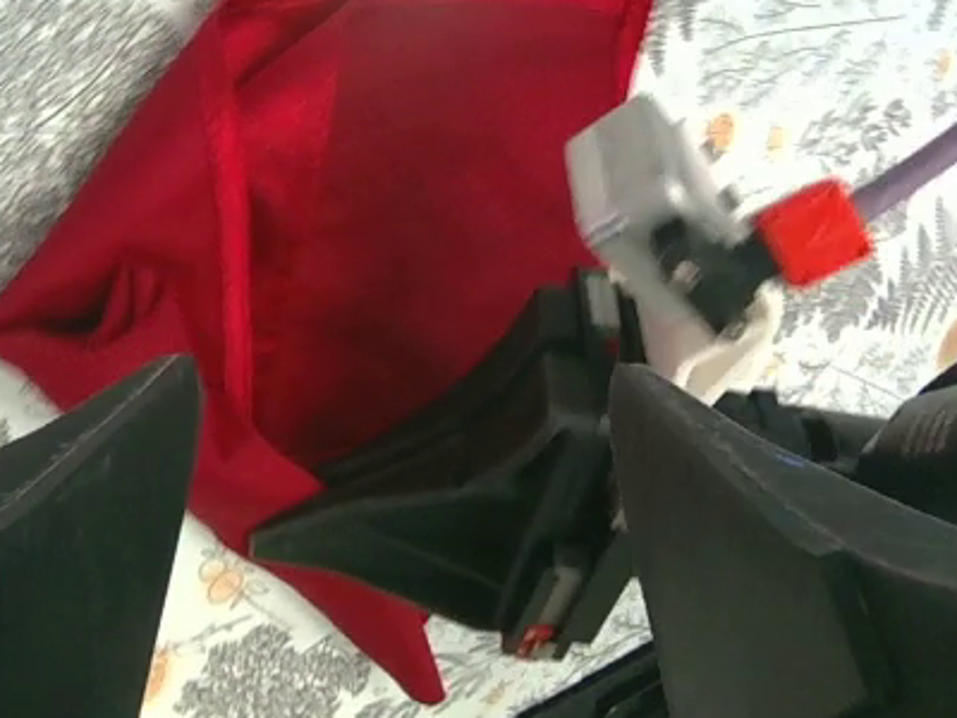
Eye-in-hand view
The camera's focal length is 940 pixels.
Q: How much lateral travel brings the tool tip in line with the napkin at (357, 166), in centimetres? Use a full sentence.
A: The side-to-side move that centers the gripper on the napkin at (357, 166) is 1.5 centimetres left.
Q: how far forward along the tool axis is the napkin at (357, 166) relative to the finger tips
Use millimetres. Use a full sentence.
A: Moving straight along its axis, the tool tip reaches the level of the napkin at (357, 166) after 123 millimetres.
